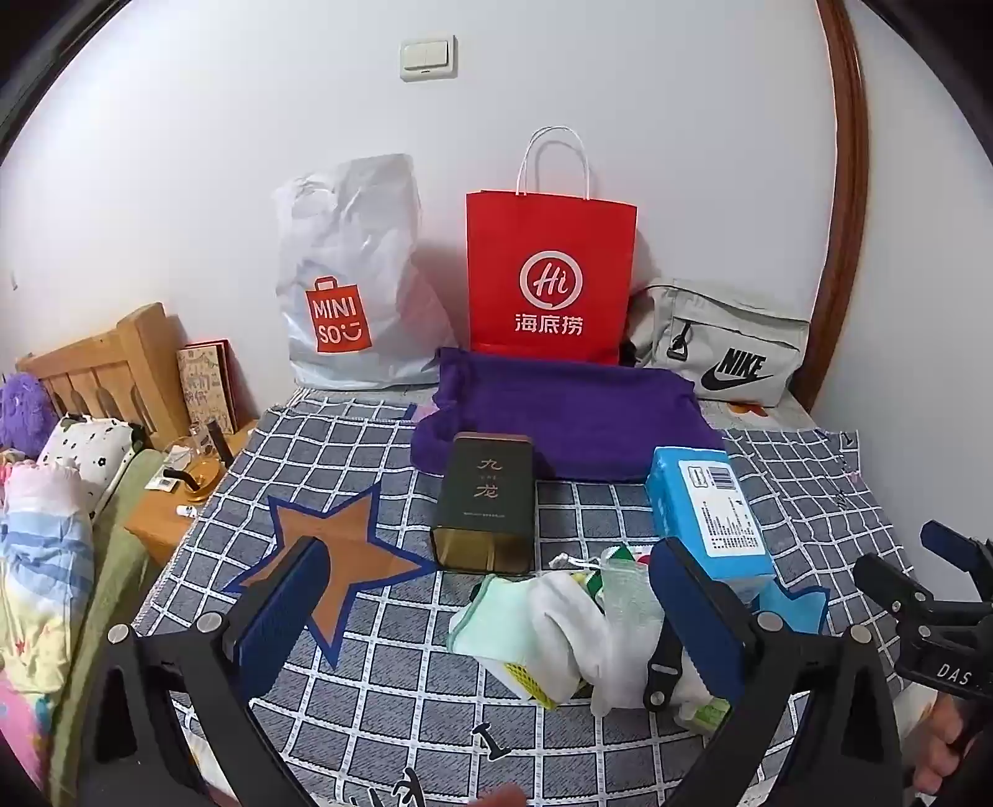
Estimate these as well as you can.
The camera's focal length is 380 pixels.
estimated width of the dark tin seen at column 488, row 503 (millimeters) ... 79
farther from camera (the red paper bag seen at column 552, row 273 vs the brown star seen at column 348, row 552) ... red paper bag
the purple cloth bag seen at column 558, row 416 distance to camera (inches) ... 20
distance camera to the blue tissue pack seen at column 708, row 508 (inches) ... 12
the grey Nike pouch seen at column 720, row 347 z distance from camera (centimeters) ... 50
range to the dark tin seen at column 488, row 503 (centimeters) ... 30
